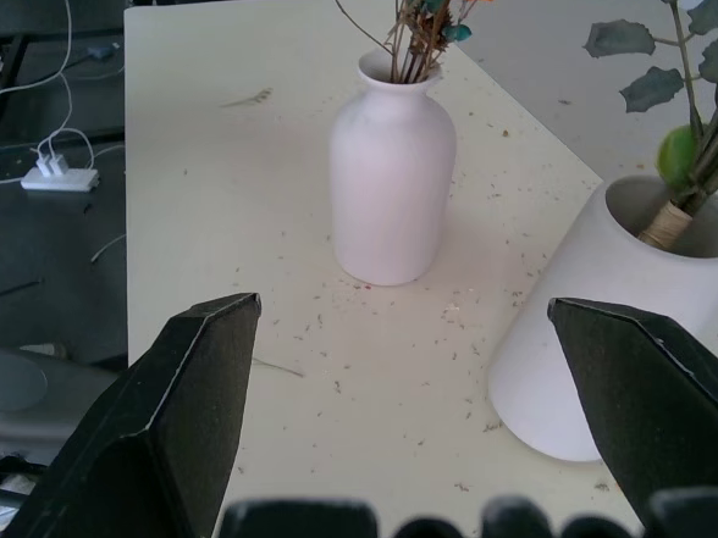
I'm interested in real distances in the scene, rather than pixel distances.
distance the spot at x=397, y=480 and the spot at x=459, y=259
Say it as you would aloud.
Seventeen centimetres
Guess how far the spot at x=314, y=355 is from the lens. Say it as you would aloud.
Thirty centimetres
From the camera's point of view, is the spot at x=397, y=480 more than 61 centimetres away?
No
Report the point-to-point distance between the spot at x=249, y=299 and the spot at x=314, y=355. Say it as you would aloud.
Twenty centimetres
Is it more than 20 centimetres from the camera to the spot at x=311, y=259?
Yes
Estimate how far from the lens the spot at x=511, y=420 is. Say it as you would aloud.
Twenty-six centimetres
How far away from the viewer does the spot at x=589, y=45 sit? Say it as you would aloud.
Nineteen centimetres
